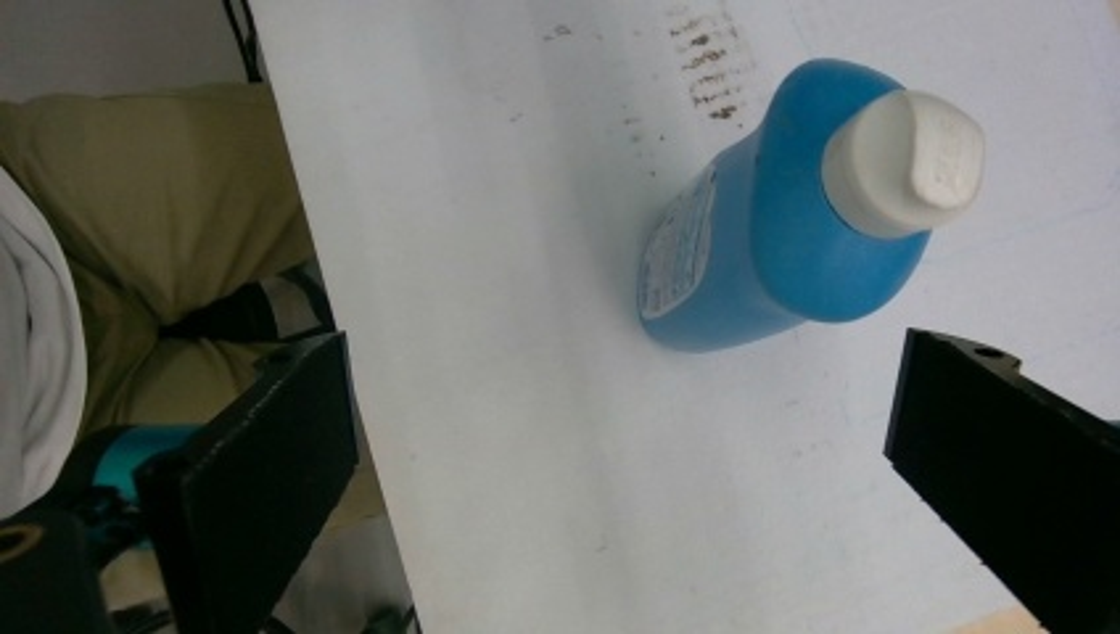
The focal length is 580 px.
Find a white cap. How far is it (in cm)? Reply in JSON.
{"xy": [904, 151], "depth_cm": 12.1}
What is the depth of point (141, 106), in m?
0.413
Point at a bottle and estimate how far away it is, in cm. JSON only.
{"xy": [788, 244], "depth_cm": 15.0}
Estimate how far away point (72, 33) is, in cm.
94.4
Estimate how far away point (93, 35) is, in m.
0.948
